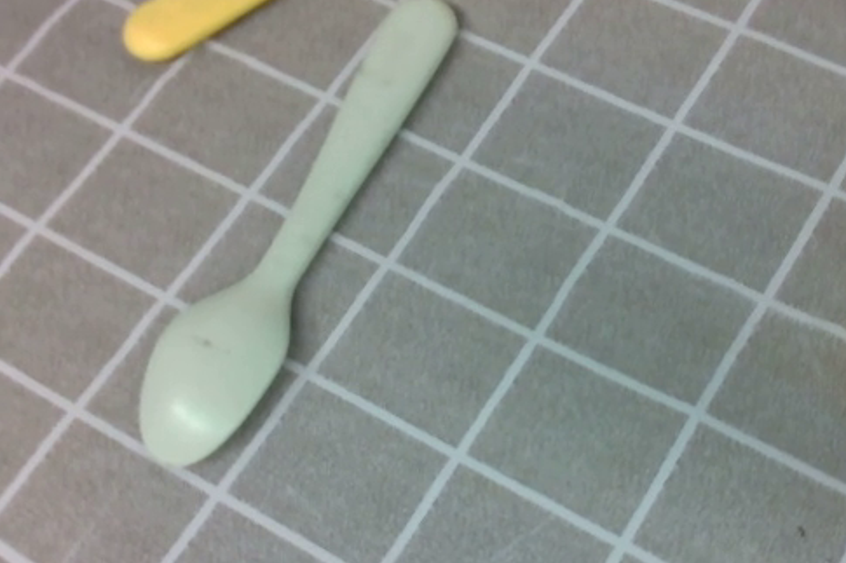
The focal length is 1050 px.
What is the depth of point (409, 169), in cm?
30.8
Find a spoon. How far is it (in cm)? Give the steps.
Position in the image: (279, 260)
Edges: (150, 453), (456, 19)
Size in pixels = sqrt((456 - 150)^2 + (453 - 19)^2) = 531 px
Real size ≈ 15.6 cm
Depth = focal length * real size / size in pixels = 1050 * 15.6 / 531 = 30.8 cm
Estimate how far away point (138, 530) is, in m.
0.27
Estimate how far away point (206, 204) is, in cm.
30.8
